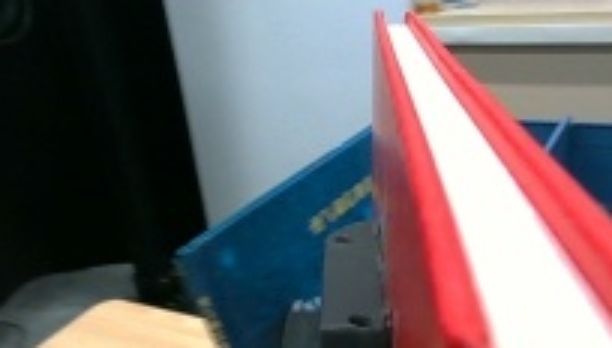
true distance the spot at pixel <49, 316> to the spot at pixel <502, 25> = 1.46 m
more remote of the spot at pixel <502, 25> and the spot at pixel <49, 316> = the spot at pixel <49, 316>
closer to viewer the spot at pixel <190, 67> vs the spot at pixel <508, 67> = the spot at pixel <508, 67>
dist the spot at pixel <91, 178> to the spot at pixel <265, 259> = 1.68 m
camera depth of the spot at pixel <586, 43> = 1.37 m
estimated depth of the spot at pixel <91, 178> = 1.84 m
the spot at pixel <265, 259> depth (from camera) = 0.25 m
